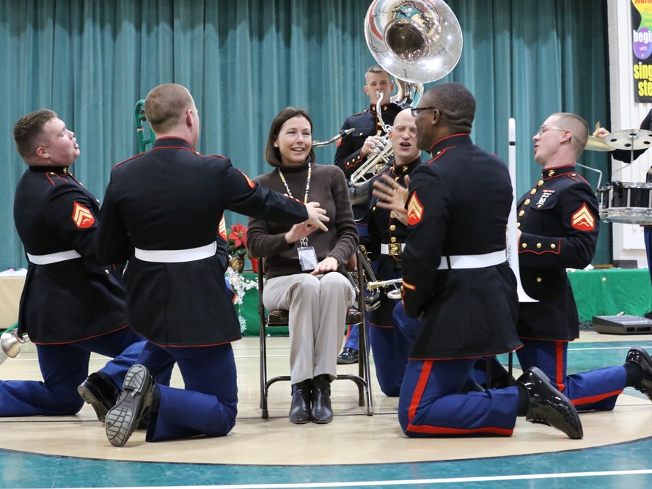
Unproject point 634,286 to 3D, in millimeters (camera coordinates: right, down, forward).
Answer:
(2924, 397, 7925)

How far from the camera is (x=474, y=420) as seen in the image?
319 centimetres

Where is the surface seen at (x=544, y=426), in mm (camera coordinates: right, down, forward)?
(914, 761, 3487)

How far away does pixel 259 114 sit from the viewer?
913 centimetres

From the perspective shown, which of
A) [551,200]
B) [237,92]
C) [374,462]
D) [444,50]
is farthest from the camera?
[237,92]

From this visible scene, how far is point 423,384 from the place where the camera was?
3192mm

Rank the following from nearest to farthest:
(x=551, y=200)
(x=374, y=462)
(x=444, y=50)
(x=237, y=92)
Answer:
(x=374, y=462) → (x=551, y=200) → (x=444, y=50) → (x=237, y=92)

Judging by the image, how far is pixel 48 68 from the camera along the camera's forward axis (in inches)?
343

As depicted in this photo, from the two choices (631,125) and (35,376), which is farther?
(631,125)

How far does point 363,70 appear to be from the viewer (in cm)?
916

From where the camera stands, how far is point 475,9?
30.9ft

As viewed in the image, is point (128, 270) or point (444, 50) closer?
point (128, 270)

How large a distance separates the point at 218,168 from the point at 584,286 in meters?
5.48

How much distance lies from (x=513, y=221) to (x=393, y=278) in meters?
1.06

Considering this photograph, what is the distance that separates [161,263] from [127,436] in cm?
66

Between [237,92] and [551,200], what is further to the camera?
[237,92]

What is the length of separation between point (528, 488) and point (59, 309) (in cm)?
217

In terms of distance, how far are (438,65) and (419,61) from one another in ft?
0.47

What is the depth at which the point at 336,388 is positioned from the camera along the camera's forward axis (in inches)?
187

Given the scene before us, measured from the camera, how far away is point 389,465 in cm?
282

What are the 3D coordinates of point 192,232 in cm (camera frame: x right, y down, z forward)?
(-52, -5, 320)

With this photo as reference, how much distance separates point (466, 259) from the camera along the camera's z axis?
3.21m

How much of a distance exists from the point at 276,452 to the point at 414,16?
2.90m
